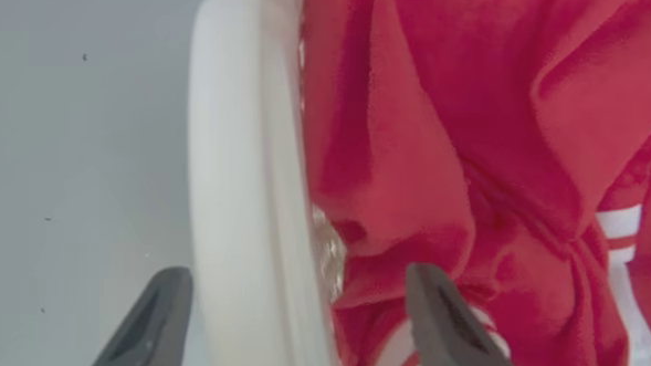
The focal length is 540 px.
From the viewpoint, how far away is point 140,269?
241 mm

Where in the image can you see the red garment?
[544,95]

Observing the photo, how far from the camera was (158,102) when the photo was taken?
0.25 metres

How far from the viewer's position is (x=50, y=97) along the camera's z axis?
0.818 ft

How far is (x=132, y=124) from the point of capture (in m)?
0.25

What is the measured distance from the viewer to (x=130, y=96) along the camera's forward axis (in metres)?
0.25

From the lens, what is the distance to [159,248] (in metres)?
0.24

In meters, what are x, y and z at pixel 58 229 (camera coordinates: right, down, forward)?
(-0.123, 0.021, 0.244)

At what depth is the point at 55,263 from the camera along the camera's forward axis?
0.24 metres

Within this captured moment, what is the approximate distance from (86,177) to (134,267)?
0.05m

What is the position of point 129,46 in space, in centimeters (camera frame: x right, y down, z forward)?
(-8.9, -6.1, 25.0)

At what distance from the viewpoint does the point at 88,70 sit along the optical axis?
0.25 meters
